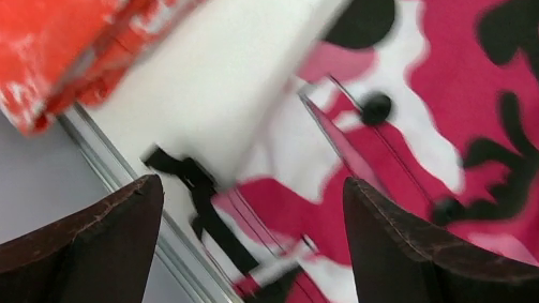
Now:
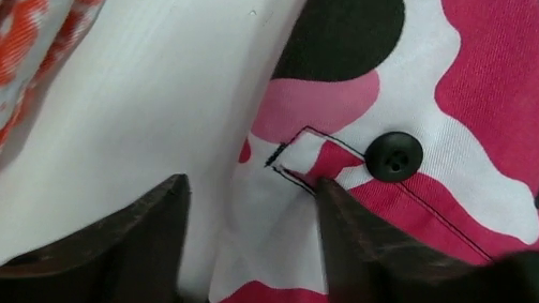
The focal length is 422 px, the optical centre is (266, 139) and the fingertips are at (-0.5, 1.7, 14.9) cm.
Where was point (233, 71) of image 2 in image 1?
[292, 33]
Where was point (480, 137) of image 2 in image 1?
[429, 108]
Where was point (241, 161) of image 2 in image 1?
[283, 92]
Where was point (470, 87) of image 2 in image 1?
[428, 75]
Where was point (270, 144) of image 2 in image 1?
[303, 80]
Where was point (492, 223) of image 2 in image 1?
[428, 167]
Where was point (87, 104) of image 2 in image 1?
[200, 39]
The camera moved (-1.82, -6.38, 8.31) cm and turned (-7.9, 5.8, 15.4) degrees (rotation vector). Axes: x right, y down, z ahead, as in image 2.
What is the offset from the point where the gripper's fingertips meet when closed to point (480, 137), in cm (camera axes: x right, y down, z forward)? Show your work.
Same point in image 1: (429, 108)
Lens distortion: small
Corrected for the turn = (429, 108) rotated by (7.9, -5.8, -15.4) degrees = (364, 14)
Disparity in y = 14 - 137 = -123 px
Pixels from centre = 14 - 139 = -125 px
Depth = (focal length * move down - pixels from centre * move ahead) / disparity = (422 * (-6.38) - (-125) * 8.31) / (-123) = (-2692.36 - (-1038.75)) / (-123) = -1653.61 / (-123) = 13.4 cm
Right of the camera = (x - centre x) * depth / focal length = (480 - 266) * 13.4 / 422 = 6.8 cm
Down from the camera = (y - centre y) * depth / focal length = (137 - 139) * 13.4 / 422 = -0.1 cm
From the fingertips = (right, down, depth) - fingertips = (6.8, -0.1, 13.4) - (-0.5, 1.7, 14.9) = (7.3, -1.8, -1.5) cm
Between the fingers? no
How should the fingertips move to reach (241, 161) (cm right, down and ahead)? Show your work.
Same point in image 1: (283, 92)
Lens distortion: small
Corrected for the turn = (283, 92) rotated by (7.9, -5.8, -15.4) degrees = (219, 35)
Disparity in y = 35 - 161 = -126 px
Pixels from centre = 35 - 139 = -104 px
Depth = (focal length * move down - pixels from centre * move ahead) / disparity = (422 * (-6.38) - (-104) * 8.31) / (-126) = (-2692.36 - (-864.24)) / (-126) = -1828.12 / (-126) = 14.5 cm
Right of the camera = (x - centre x) * depth / focal length = (241 - 266) * 14.5 / 422 = -0.9 cm
Down from the camera = (y - centre y) * depth / focal length = (161 - 139) * 14.5 / 422 = 0.8 cm
From the fingertips = (right, down, depth) - fingertips = (-0.9, 0.8, 14.5) - (-0.5, 1.7, 14.9) = (-0.4, -0.9, -0.4) cm
Between the fingers? yes
